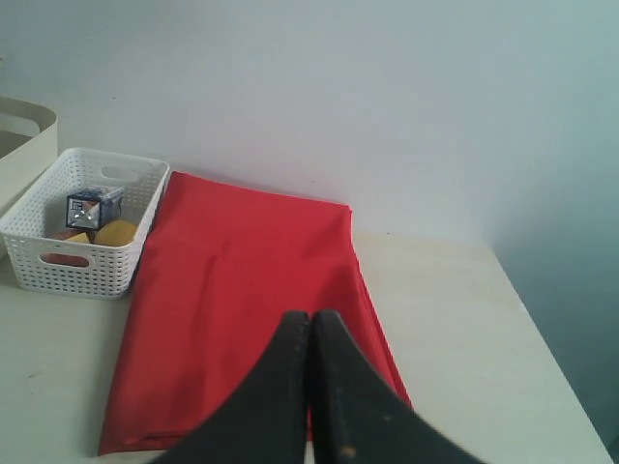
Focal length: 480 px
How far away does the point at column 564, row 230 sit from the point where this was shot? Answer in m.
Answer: 0.812 metres
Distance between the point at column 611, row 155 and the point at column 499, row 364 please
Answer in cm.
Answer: 37.3 centimetres
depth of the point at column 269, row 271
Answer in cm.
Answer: 66.8 centimetres
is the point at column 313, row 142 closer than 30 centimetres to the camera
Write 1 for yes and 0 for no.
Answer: 0
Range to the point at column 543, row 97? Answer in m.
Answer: 0.675 metres
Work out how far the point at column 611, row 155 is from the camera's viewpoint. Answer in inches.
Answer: 28.7 inches
